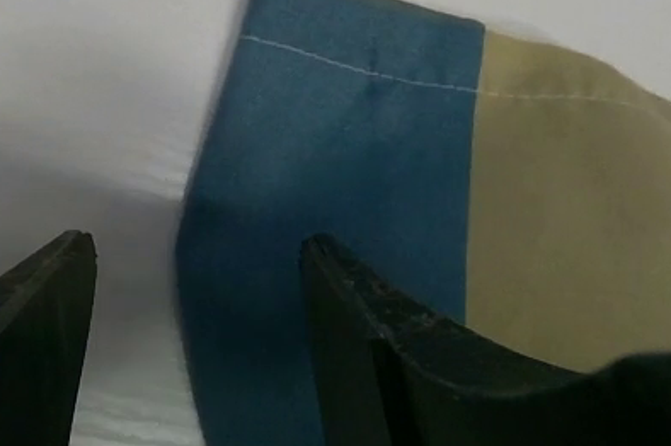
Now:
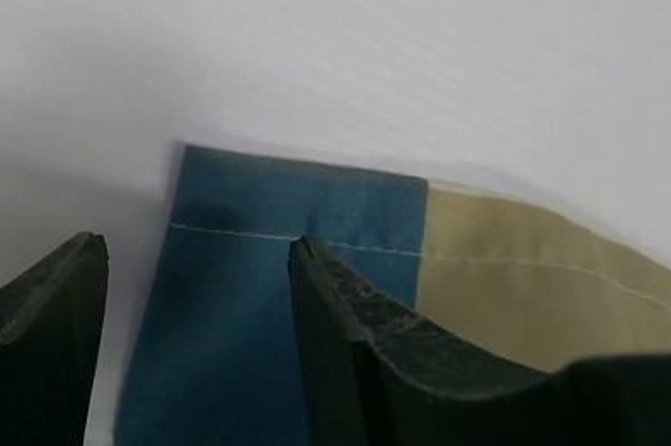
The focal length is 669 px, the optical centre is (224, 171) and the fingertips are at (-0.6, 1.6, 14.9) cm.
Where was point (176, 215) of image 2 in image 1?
[250, 28]
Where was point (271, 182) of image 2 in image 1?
[340, 7]
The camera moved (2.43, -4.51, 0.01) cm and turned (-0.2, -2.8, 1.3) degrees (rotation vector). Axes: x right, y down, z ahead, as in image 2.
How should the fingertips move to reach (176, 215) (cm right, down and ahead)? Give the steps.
Same point in image 1: (250, 28)
Lens distortion: small
Corrected for the turn = (250, 28) rotated by (0.2, 2.8, -1.3) degrees = (280, 24)
Shift in y = 24 - 215 = -191 px
Pixels from centre = 24 - 171 = -147 px
Depth = (focal length * move down - pixels from centre * move ahead) / shift = (669 * (-4.51) - (-147) * 0.01) / (-191) = (-3017.19 - (-1.47)) / (-191) = -3015.72 / (-191) = 15.8 cm
Right of the camera = (x - centre x) * depth / focal length = (176 - 224) * 15.8 / 669 = -1.1 cm
Down from the camera = (y - centre y) * depth / focal length = (215 - 171) * 15.8 / 669 = 1.0 cm
Offset = (right, down, depth) - fingertips = (-1.1, 1.0, 15.8) - (-0.6, 1.6, 14.9) = (-0.5, -0.6, 0.9) cm
If I closed now, would that point be between the fingertips? maybe
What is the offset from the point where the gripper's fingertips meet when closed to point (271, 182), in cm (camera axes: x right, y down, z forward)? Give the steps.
Same point in image 1: (340, 7)
Lens distortion: small
Corrected for the turn = (340, 7) rotated by (0.2, 2.8, -1.3) degrees = (370, 0)
Shift in y = 0 - 182 = -182 px
Pixels from centre = 0 - 171 = -171 px
Depth = (focal length * move down - pixels from centre * move ahead) / shift = (669 * (-4.51) - (-171) * 0.01) / (-182) = (-3017.19 - (-1.71)) / (-182) = -3015.48 / (-182) = 16.6 cm
Right of the camera = (x - centre x) * depth / focal length = (271 - 224) * 16.6 / 669 = 1.2 cm
Down from the camera = (y - centre y) * depth / focal length = (182 - 171) * 16.6 / 669 = 0.3 cm
Offset = (right, down, depth) - fingertips = (1.2, 0.3, 16.6) - (-0.6, 1.6, 14.9) = (1.8, -1.3, 1.7) cm
If I closed now, would that point be between the fingertips? no
